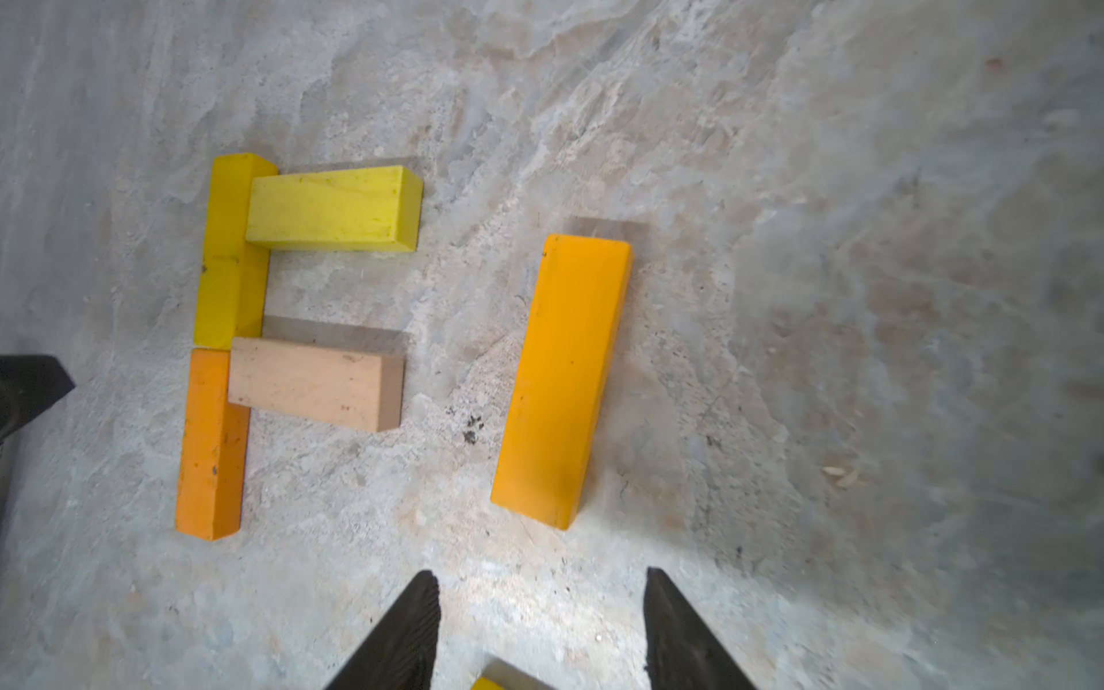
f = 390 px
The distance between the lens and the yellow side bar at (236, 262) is 0.19 m.
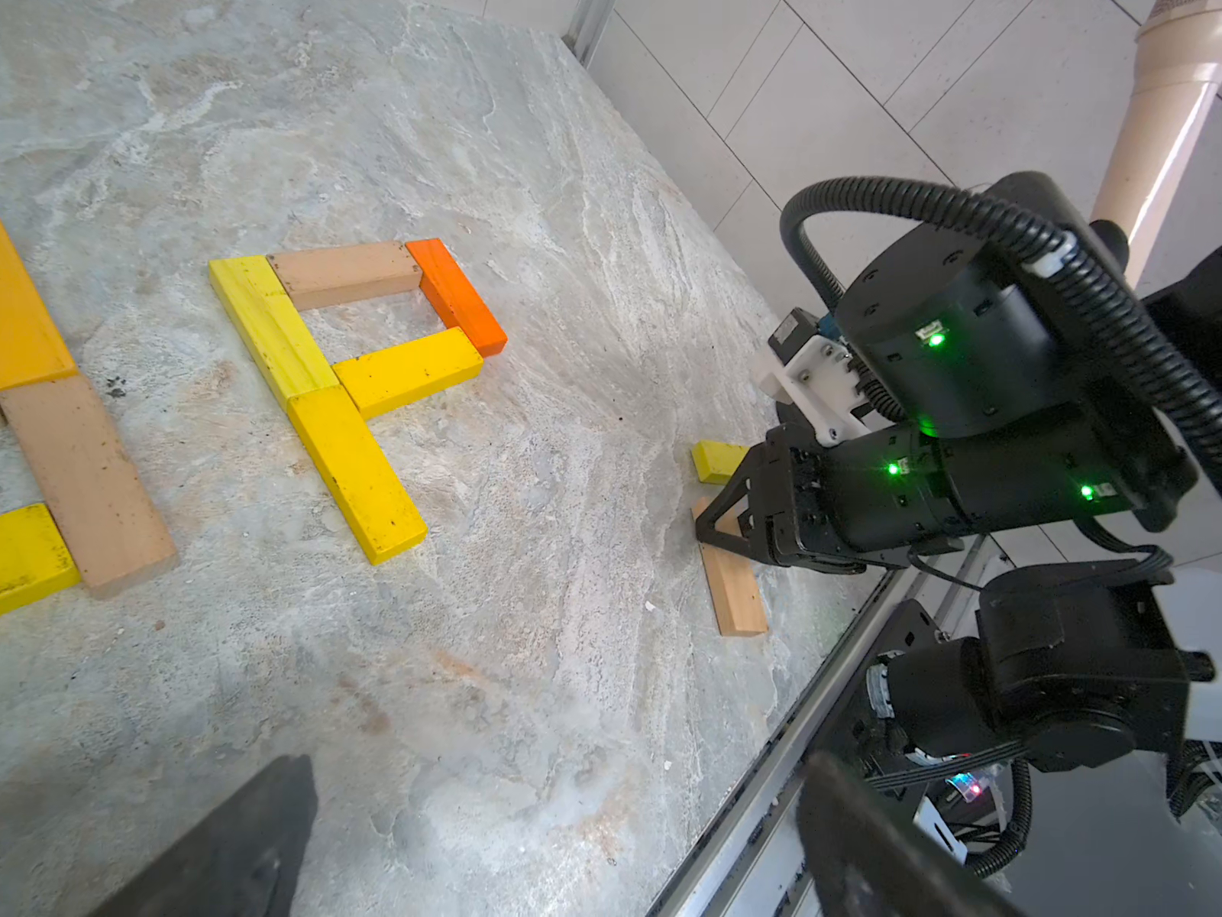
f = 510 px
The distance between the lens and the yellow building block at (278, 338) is 0.27 m.
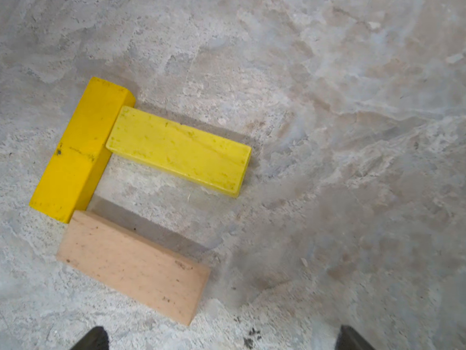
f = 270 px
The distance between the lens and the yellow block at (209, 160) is 0.17 m.
